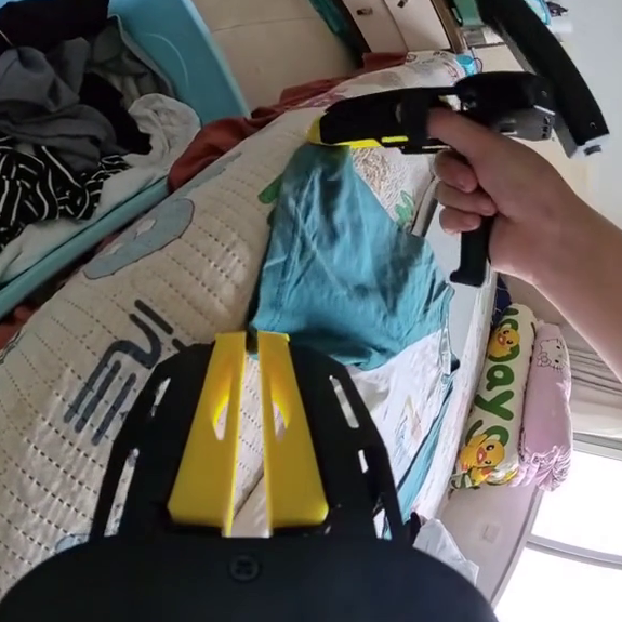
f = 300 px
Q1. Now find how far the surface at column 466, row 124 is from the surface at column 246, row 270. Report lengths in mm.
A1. About 162 mm.

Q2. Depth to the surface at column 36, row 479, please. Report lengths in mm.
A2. About 88 mm.

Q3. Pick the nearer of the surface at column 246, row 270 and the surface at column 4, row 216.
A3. The surface at column 246, row 270.

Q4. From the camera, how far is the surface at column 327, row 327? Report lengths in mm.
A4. About 227 mm.

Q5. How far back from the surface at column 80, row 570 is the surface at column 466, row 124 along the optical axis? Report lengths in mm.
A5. About 119 mm.

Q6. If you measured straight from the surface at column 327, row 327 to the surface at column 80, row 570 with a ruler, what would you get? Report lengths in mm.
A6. About 206 mm.

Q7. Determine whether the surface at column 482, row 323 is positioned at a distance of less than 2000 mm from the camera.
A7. Yes.

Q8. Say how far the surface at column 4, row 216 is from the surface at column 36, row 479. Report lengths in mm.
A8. About 308 mm.

